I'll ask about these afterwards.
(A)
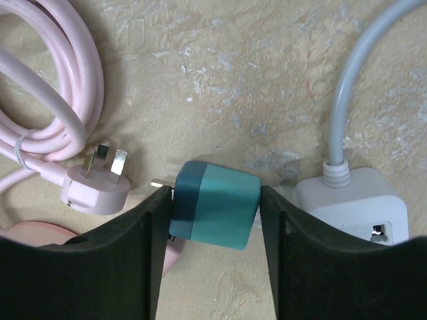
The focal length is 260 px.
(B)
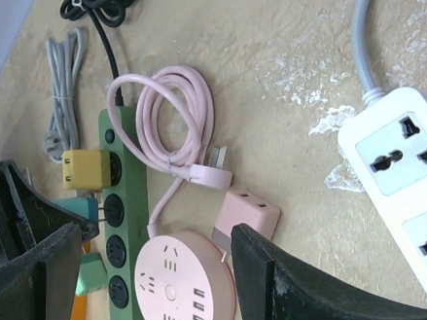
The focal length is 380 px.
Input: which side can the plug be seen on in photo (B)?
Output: left
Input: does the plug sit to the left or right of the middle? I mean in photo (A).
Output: right
